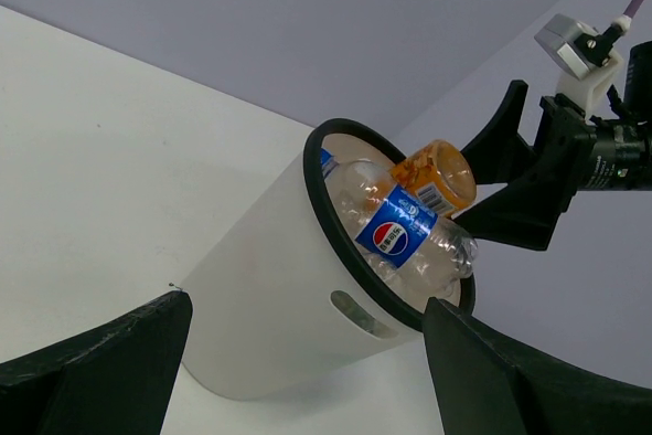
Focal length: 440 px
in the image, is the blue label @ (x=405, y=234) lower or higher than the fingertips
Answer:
In the image, the blue label @ (x=405, y=234) appears higher than the fingertips.
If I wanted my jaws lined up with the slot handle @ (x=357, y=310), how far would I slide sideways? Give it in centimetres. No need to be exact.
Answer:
Probably 3 centimetres right.
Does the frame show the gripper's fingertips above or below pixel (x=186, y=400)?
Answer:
In the frame, the gripper's fingertips are above pixel (x=186, y=400).
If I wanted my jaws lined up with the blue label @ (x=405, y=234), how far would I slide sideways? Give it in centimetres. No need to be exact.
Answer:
Probably 7 centimetres right.
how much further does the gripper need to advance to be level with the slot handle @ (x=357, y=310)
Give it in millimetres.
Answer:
78 millimetres or so.
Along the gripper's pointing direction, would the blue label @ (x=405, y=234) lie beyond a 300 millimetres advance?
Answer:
No
